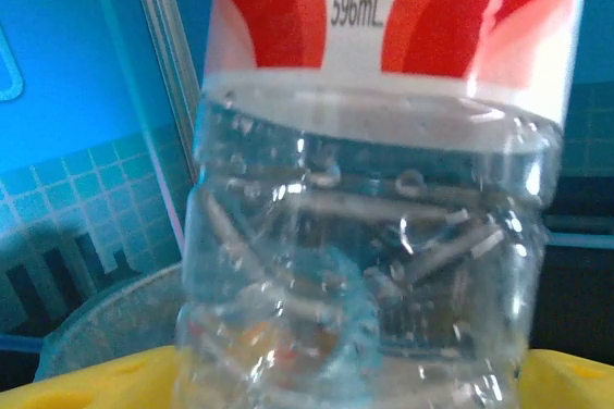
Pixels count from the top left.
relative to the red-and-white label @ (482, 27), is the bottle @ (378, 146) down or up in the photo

Down

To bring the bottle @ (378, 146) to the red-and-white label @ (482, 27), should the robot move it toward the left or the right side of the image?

Right

